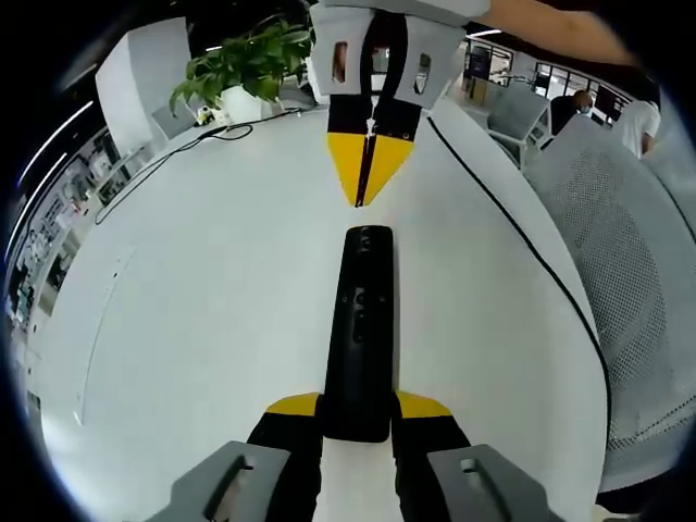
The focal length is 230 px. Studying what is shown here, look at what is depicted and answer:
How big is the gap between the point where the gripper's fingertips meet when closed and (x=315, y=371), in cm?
2.9

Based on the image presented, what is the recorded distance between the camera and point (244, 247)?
0.647ft

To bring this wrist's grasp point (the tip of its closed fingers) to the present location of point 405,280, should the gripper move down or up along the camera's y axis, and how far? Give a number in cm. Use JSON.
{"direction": "up", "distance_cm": 5.0}

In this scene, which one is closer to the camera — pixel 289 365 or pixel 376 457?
pixel 376 457

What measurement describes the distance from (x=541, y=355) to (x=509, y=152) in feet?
4.744

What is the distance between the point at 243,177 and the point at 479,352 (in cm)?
34.8

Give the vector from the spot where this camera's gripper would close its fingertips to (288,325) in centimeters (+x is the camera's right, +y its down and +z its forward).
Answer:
(-4.7, -1.8, 2.8)

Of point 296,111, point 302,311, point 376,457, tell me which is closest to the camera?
point 376,457

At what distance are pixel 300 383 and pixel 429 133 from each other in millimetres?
415

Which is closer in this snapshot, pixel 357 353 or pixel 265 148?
pixel 357 353

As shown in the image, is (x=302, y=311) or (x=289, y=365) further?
(x=302, y=311)

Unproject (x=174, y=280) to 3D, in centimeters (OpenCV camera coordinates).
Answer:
(-19.3, 0.1, 18.1)

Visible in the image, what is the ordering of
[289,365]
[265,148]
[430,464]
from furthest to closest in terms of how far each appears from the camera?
1. [265,148]
2. [289,365]
3. [430,464]

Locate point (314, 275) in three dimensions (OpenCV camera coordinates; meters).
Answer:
(-0.035, -0.003, 0.175)

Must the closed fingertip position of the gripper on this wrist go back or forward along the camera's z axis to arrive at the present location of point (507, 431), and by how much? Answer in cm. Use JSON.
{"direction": "back", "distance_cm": 2.2}

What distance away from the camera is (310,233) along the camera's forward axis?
0.201 meters

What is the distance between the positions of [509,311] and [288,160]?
0.327m

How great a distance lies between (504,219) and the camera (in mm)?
206

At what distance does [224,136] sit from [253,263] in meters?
0.512

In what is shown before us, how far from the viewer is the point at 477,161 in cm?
27.7

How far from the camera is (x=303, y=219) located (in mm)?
213

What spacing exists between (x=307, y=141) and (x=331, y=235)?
9.44 inches

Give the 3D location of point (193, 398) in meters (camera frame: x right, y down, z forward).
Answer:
(-0.124, 0.088, 0.120)

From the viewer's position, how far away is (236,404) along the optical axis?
0.397 feet

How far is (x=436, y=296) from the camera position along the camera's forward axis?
16.1cm

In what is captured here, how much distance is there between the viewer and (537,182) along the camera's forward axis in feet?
0.836

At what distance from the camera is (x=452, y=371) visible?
13.0cm
